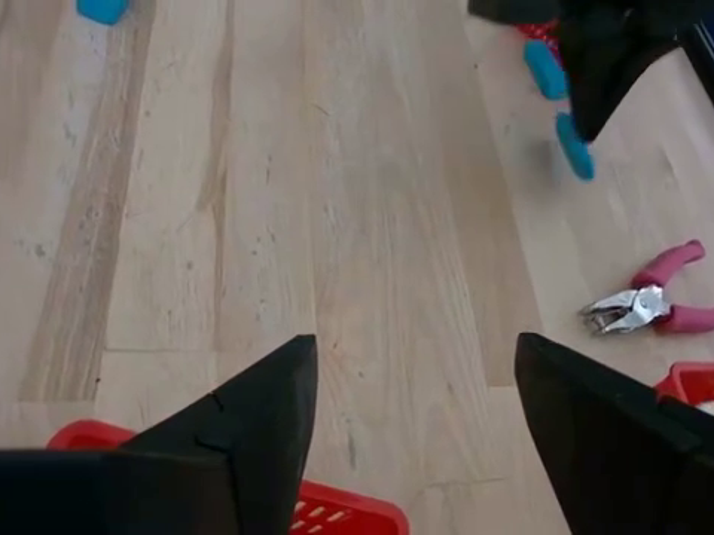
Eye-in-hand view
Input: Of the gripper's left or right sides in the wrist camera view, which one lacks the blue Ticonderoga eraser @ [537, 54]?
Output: left
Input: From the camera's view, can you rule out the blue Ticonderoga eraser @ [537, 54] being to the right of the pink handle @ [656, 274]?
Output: yes
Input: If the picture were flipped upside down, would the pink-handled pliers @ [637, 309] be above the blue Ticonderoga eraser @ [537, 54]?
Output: yes
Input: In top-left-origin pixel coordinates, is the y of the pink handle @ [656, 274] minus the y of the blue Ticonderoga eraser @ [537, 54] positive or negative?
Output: positive
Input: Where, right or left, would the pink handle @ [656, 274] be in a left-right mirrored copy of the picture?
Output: left
